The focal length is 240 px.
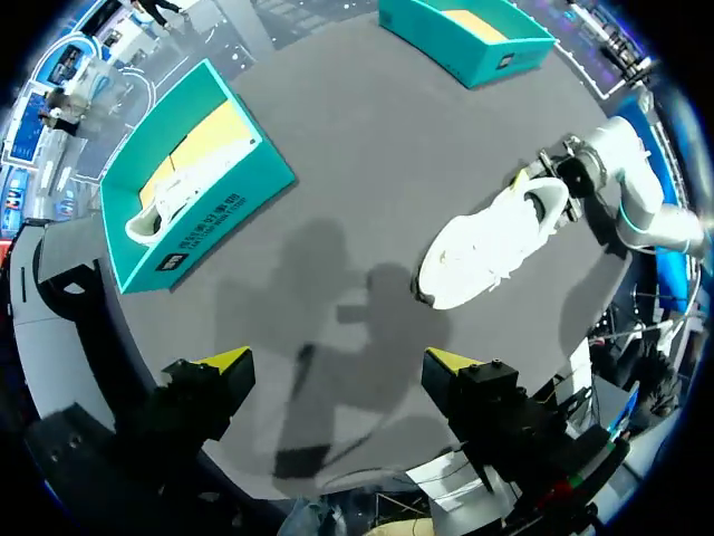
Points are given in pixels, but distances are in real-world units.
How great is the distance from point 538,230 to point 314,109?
0.433m

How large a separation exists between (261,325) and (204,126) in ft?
1.485

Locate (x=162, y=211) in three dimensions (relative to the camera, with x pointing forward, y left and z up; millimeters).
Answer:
(296, 312, 93)

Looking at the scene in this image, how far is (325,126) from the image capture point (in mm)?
372

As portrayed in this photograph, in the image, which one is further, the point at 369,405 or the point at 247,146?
the point at 369,405

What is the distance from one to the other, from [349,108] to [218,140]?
0.912 ft

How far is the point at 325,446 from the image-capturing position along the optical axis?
379mm

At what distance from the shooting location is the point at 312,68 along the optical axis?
1.217ft

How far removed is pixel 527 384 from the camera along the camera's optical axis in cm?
33.5

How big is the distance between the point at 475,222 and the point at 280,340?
364 mm

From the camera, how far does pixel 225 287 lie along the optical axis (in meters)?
0.395

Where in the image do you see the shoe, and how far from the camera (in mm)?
(491, 239), 270 mm

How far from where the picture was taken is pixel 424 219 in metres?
0.359

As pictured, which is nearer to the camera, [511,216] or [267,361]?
[511,216]

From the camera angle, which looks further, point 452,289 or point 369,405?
point 369,405

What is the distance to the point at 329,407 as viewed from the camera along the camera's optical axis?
0.377 m

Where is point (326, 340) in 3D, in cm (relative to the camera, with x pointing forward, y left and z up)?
(37.7, 3.8, -12.0)

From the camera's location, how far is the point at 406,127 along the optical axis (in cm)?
35.9
